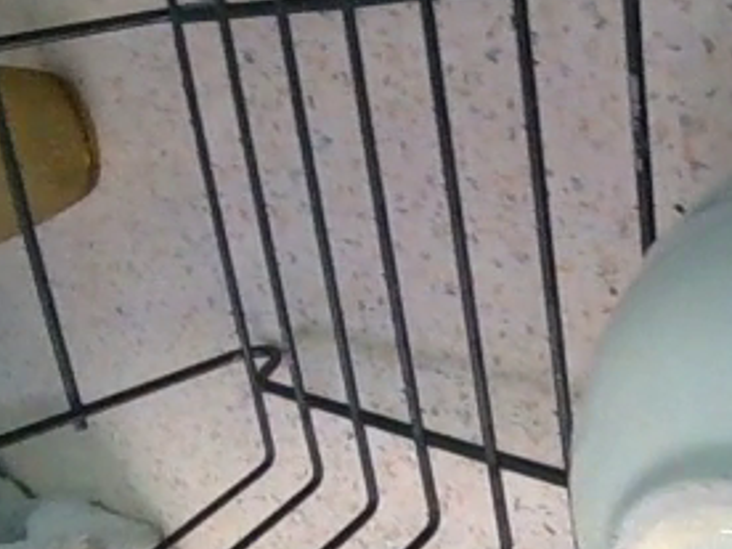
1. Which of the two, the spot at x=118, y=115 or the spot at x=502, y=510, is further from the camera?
spot at x=118, y=115
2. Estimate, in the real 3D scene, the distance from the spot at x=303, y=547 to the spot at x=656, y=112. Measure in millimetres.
226
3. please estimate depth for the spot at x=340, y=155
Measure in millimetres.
295
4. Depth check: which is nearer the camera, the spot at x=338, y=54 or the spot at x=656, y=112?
spot at x=656, y=112
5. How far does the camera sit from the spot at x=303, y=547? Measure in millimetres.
375
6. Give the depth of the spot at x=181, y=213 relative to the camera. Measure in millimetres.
372
